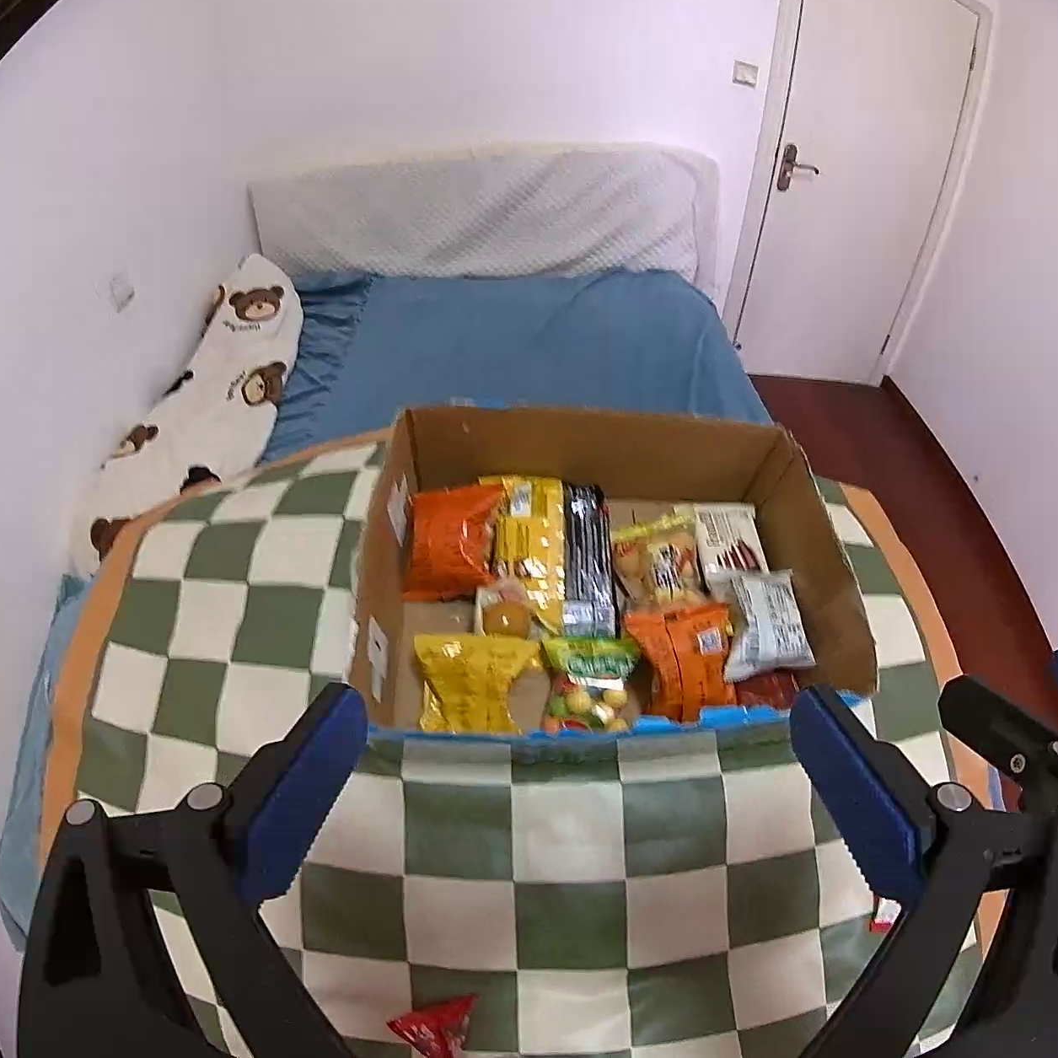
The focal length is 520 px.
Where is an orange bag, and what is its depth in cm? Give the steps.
Position in the image: (449, 539)
Opposite edges: (450, 600), (458, 487)
Size in the image = √((458 - 450)² + (600 - 487)²) = 113 px
Real size ≈ 8.8 cm
Depth = focal length × real size / size in the image = 520 × 8.8 / 113 = 40.5 cm
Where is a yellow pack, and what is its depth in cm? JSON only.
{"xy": [470, 691], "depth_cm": 32.0}
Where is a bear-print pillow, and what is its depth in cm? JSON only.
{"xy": [227, 384], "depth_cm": 99.4}
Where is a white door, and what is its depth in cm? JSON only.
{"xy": [857, 163], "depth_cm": 127.4}
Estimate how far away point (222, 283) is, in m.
1.094
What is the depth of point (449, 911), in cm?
27.7
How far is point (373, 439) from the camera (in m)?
0.532
